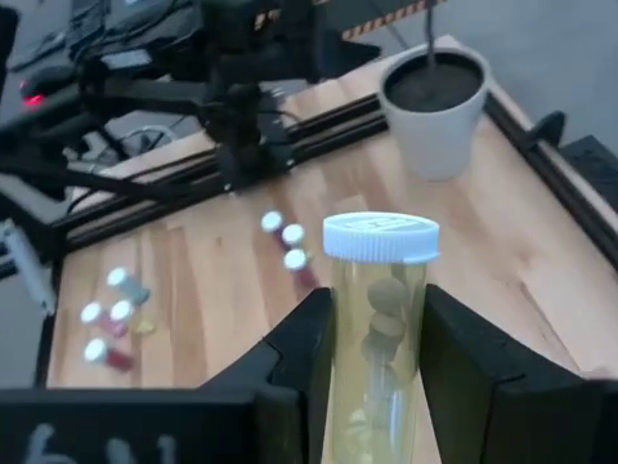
Prompt: depth from camera for pixel (352, 50)
Round it. Write numbers in words.
Response: Fifty-one centimetres

Prompt: How far from the camera would you say pixel (17, 196) is? Round it. Write numbers in words.
Response: Sixty-one centimetres

Prompt: How far off is pixel (318, 201) from whoever took this picture? Round it. Write numbers in words.
Response: Sixty-two centimetres

